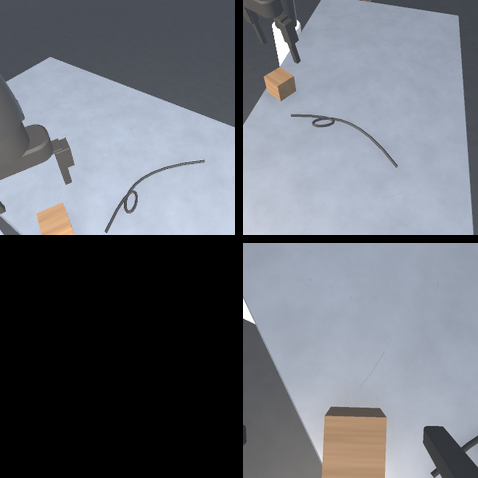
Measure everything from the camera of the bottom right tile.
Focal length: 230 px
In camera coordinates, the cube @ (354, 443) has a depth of 19.3 cm.
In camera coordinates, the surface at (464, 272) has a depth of 25.7 cm.
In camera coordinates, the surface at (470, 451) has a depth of 24.7 cm.
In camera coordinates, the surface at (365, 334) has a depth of 25.1 cm.
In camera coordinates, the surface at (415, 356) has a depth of 25.1 cm.
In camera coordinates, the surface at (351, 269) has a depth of 25.4 cm.
